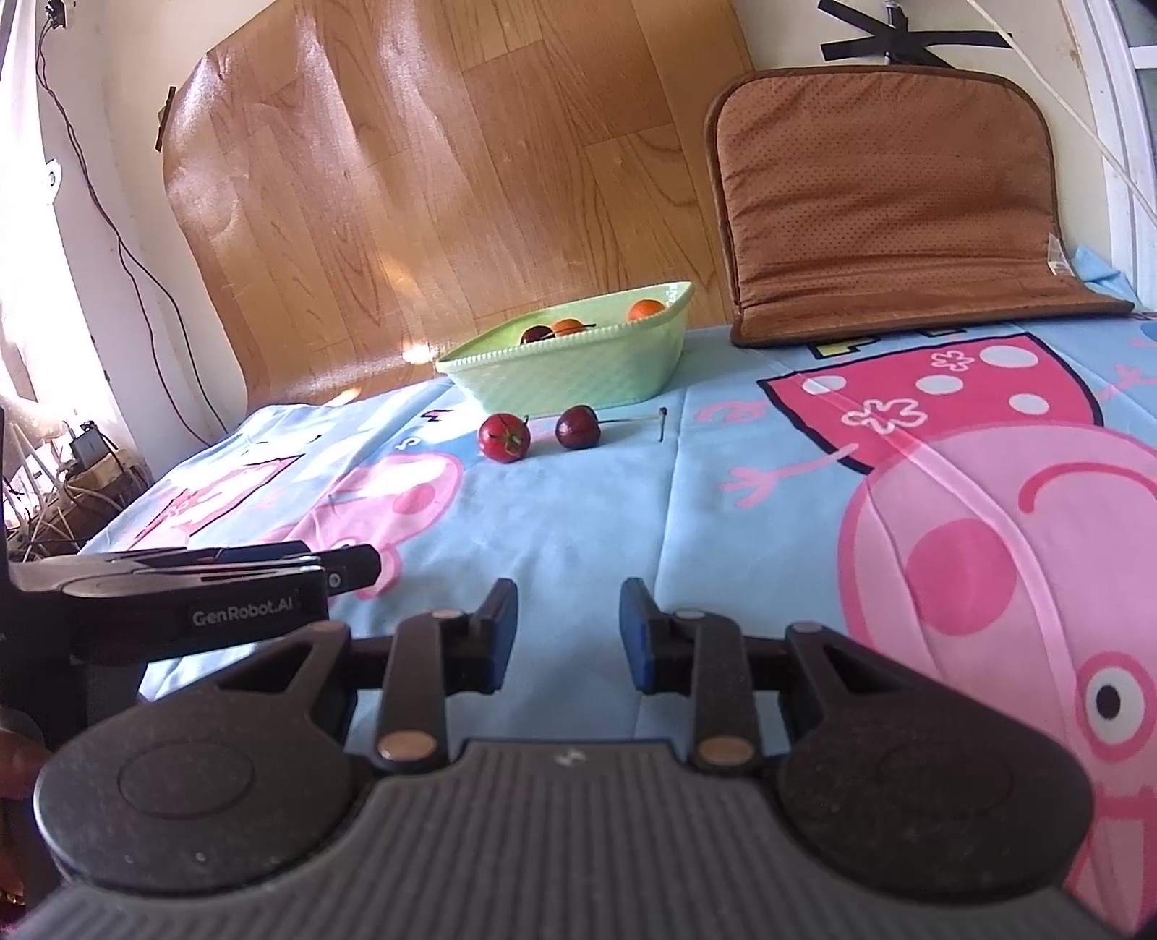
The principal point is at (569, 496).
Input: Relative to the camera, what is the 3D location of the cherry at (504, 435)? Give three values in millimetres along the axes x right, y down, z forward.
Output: (-34, -16, 301)
